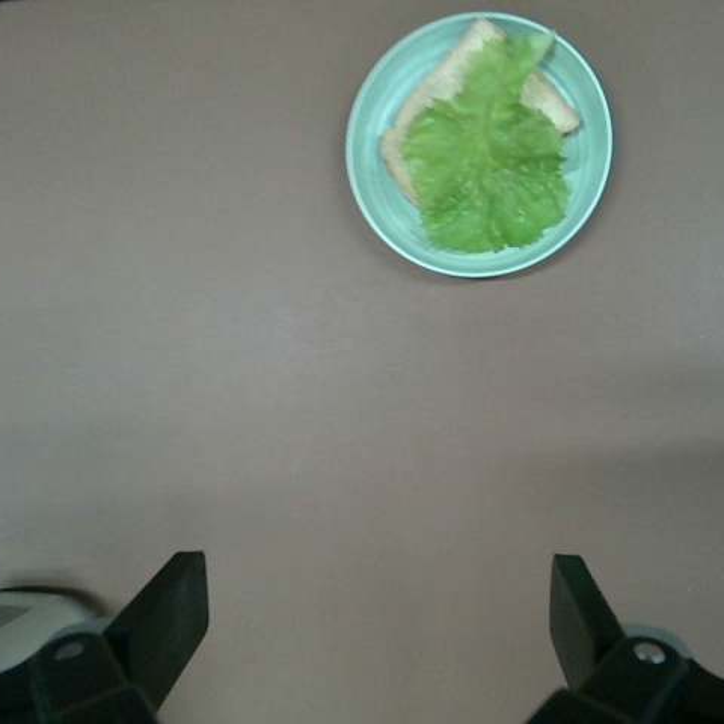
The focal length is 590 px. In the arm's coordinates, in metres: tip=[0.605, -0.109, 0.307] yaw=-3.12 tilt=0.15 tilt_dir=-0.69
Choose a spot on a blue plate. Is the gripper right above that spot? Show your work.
Blue plate: at (408, 61)
Spot straight below the gripper: (447, 448)
Gap right in the image ≈ -0.022 m
Gap up in the image ≈ 0.303 m
Image right, in the arm's axes = (cos(yaw), sin(yaw)) = (cos(-3.12), sin(-3.12)) = (-1.000, -0.022)
Image up, in the arm's axes = (-sin(yaw), cos(yaw)) = (0.022, -1.000)
Move = gap right × image right + gap up × image up = -0.022 × (-1.000, -0.022) + 0.303 × (0.022, -1.000) = (0.029, -0.303) m
Target = tip + move = (0.605, -0.109) + (0.029, -0.303) = (0.634, -0.412) m
Length of the move = √(0.029² + (-0.303)²) = 0.304 m
Lined up (within 0.02 m)? 0.304 ≥ 0.02, so no
